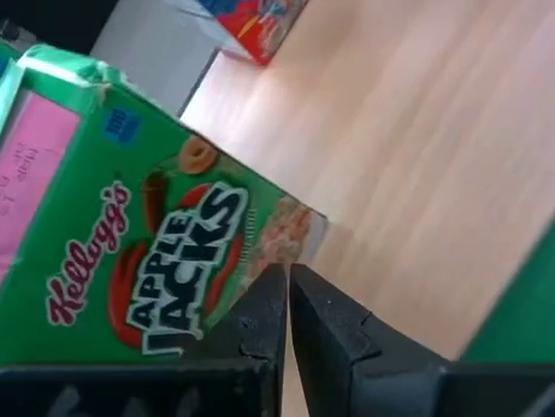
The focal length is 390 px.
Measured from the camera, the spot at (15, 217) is 3 inches away.
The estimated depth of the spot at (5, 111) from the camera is 3 inches.
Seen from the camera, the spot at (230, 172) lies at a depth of 5 inches.
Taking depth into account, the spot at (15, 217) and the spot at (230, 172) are 2 inches apart.
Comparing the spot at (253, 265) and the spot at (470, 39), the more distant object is the spot at (470, 39).
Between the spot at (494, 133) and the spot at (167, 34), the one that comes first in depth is the spot at (494, 133).
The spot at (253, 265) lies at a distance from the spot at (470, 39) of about 5 inches.
